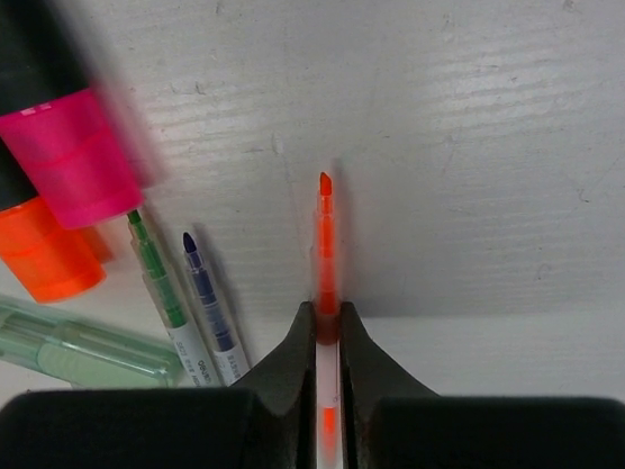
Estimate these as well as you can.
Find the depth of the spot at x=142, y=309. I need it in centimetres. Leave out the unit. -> 16.1
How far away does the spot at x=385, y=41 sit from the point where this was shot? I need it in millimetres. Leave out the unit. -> 105
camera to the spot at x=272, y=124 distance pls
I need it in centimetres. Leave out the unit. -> 11.9
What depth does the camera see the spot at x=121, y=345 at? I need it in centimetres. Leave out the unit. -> 16.4
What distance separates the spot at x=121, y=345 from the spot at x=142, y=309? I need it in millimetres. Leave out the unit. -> 17
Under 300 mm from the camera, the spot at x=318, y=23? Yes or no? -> Yes.
